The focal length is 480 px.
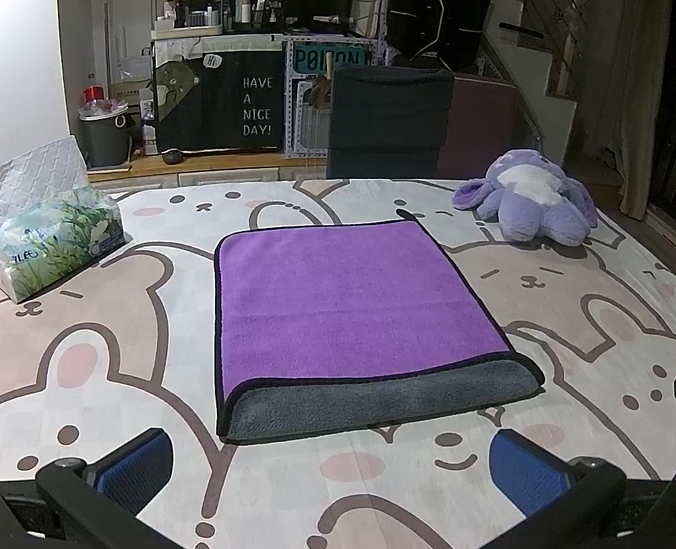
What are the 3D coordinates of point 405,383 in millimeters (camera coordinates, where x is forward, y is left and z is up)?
(402, -58, -93)

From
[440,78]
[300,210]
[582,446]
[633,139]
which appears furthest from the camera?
[633,139]

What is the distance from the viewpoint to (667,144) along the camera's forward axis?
2552mm

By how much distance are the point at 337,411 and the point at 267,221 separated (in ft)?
1.188

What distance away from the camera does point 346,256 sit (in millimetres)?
596

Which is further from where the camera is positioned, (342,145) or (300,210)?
(342,145)

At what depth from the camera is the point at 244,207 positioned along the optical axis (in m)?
0.706

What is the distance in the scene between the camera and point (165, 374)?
1.362ft

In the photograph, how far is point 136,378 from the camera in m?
0.408

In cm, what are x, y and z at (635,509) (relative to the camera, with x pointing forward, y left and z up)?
(7.9, -6.4, -4.8)

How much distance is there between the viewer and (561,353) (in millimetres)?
480

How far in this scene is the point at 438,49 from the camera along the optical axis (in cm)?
204.1

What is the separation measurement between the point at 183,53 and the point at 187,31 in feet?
0.361

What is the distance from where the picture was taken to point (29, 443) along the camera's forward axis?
1.083 feet

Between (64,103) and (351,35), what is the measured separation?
1403 mm

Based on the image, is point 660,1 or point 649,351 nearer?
point 649,351

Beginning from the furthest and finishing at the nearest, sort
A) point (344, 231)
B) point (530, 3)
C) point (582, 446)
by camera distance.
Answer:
point (530, 3)
point (344, 231)
point (582, 446)

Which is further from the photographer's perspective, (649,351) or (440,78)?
(440,78)

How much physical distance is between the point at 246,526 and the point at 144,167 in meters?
2.168

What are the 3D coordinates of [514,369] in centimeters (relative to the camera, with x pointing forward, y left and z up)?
(42.5, -16.6, -8.6)

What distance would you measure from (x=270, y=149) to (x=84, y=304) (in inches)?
76.01

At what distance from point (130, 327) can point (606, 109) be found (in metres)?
3.329

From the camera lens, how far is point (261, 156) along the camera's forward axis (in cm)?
229.0
